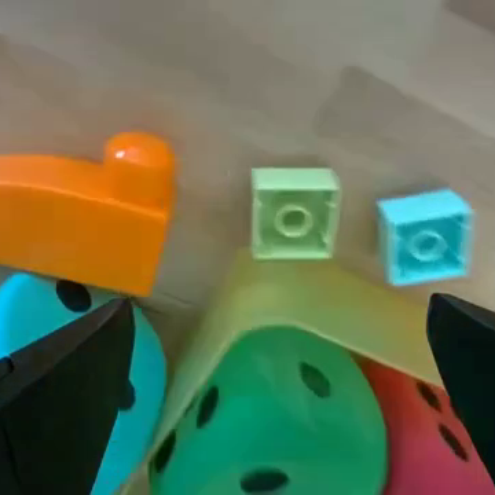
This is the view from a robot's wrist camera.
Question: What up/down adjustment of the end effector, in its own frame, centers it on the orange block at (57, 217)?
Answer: up 0.9 centimetres

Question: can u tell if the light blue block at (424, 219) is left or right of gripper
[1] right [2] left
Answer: [1]

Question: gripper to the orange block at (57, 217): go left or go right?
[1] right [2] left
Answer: [2]

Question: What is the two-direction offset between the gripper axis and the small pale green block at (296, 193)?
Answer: right 0.7 centimetres, up 1.5 centimetres

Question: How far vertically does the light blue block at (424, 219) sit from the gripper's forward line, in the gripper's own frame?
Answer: up 0.4 centimetres

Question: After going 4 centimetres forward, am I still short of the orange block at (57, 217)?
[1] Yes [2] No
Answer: [1]

